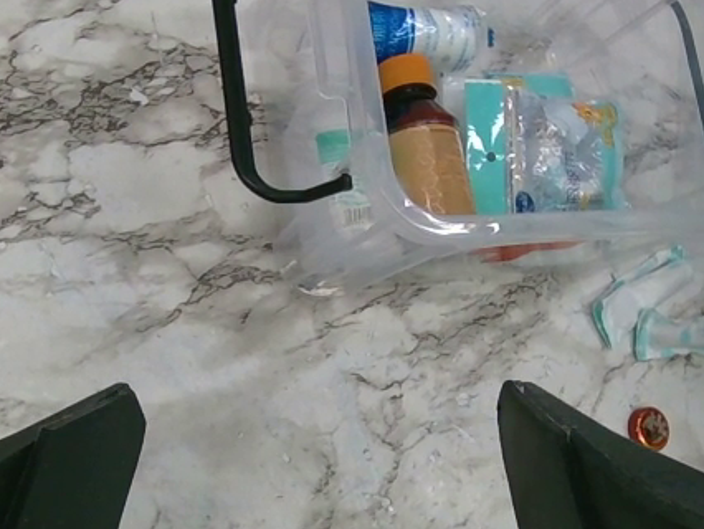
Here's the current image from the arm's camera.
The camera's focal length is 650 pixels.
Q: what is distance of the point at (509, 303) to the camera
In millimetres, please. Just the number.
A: 358
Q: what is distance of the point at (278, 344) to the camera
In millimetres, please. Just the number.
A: 301
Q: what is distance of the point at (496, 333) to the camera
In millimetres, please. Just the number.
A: 350
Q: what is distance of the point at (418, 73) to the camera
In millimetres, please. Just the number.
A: 325
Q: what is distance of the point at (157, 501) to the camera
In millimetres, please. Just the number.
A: 264
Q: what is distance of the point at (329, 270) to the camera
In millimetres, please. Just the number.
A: 286
